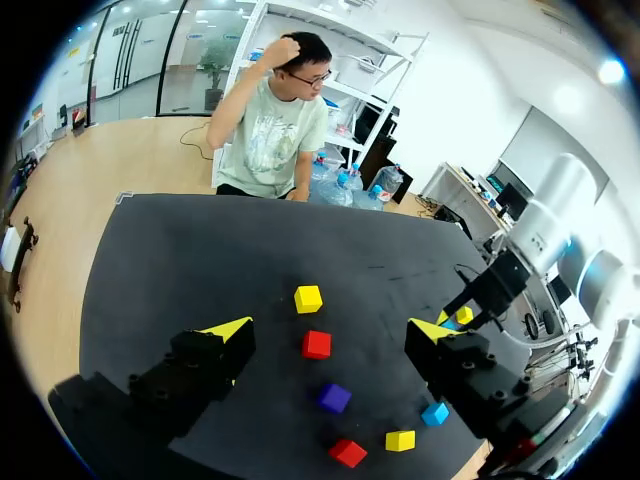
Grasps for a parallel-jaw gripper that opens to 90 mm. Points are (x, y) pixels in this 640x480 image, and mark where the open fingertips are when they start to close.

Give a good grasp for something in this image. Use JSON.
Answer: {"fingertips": [[289, 353], [335, 341]]}

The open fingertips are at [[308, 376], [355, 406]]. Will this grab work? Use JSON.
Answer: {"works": true}

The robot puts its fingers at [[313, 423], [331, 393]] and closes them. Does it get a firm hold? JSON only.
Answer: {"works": false, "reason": "finger_hits_object"}

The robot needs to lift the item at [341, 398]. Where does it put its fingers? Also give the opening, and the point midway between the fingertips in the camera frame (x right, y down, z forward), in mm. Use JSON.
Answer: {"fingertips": [[311, 388], [345, 408]], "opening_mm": 54, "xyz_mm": [-1, 197, 216]}

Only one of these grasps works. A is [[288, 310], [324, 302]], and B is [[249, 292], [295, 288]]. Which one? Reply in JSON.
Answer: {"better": "A", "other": "slips"}

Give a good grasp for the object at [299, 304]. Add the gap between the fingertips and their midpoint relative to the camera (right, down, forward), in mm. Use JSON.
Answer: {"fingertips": [[282, 304], [325, 296]], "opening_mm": 72, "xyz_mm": [-37, 83, 305]}

